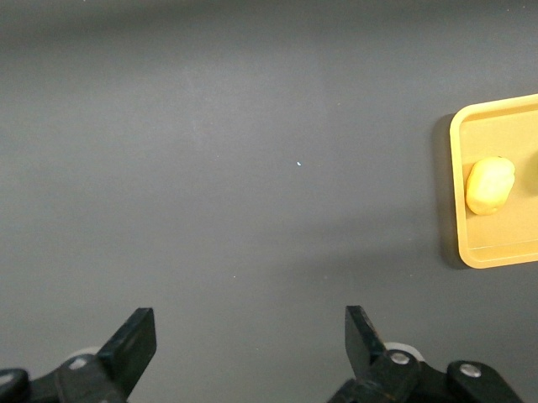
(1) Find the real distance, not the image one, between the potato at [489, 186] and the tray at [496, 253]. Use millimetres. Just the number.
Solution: 131
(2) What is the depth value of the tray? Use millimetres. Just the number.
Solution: 539
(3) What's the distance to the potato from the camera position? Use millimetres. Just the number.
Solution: 485
